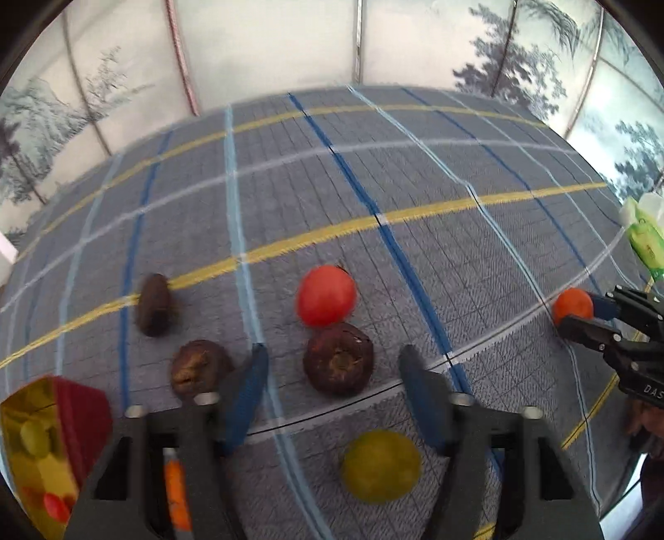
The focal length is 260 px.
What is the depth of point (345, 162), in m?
0.22
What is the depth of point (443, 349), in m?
0.14
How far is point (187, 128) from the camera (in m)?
0.29
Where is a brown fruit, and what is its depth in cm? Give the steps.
Pixel: (338, 359)
Endpoints: (303, 366), (375, 354)
Size in pixels = √((375 − 303)² + (366 − 354)²) = 73 px
True size ≈ 3.5 cm
Distance = focal length × true size ÷ size in pixels = 260 × 3.5 ÷ 73 = 12.5 cm
